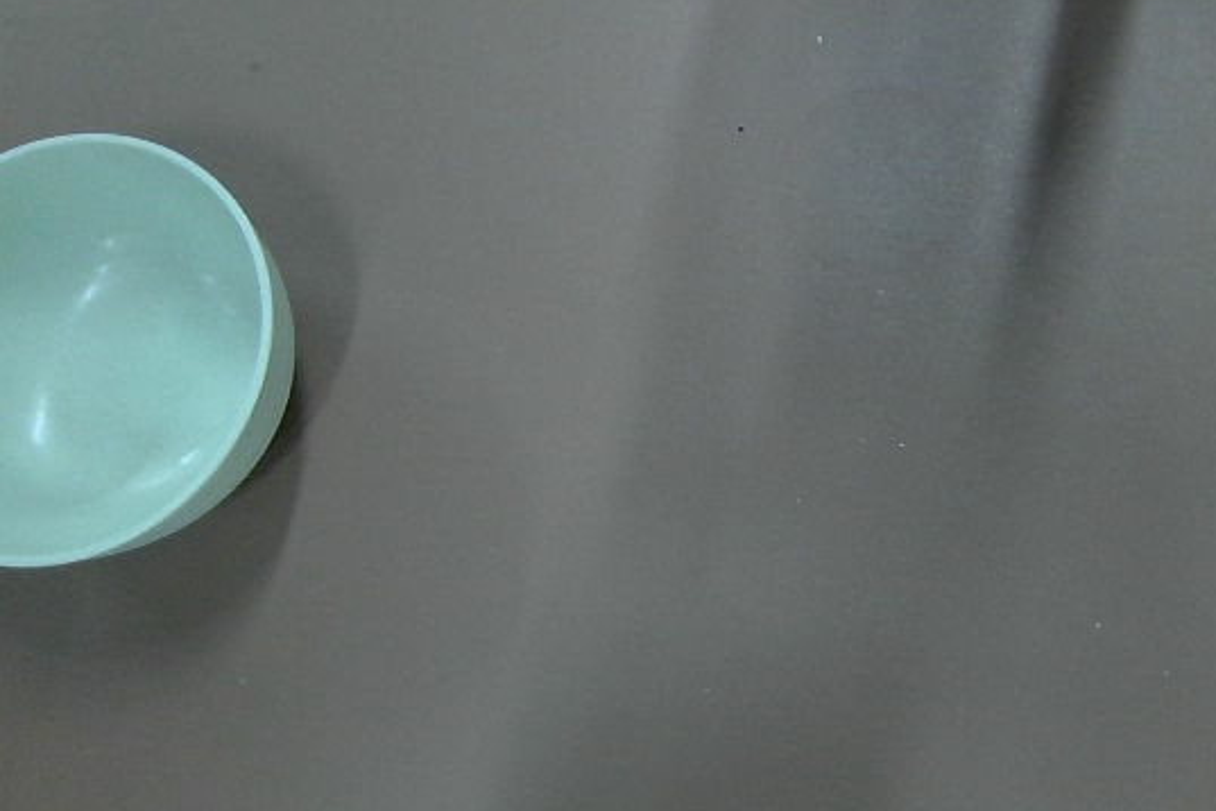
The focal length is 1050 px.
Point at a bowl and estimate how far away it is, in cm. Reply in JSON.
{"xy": [143, 297], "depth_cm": 36.6}
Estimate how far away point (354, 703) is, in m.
0.341
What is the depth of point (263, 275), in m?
0.310
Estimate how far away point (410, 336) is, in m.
0.363
